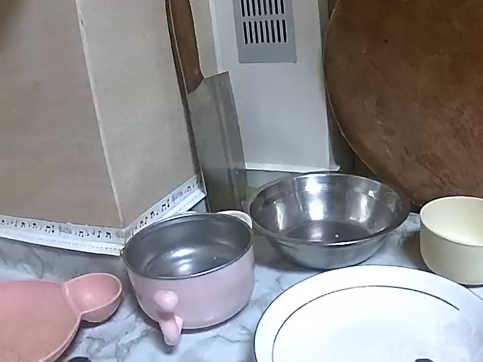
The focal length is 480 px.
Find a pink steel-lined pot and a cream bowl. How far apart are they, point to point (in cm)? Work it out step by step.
Pink steel-lined pot: pixel (193, 286), depth ≈ 40.2 cm
Cream bowl: pixel (458, 245), depth ≈ 43.4 cm
Difference across the image ≈ 25.0 cm
Depth difference = 43.4 - 40.2 = 3.2 cm
Total distance = sqrt(difference across the image^2 + depth difference^2) = sqrt(25.0^2 + 3.2^2) = 25.2 cm
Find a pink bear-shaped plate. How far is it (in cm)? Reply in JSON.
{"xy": [0, 333], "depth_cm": 45.8}
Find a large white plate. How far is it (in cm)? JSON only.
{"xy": [336, 344], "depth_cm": 40.2}
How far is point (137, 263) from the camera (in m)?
0.462
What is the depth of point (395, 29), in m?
0.490
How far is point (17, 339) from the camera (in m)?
0.448
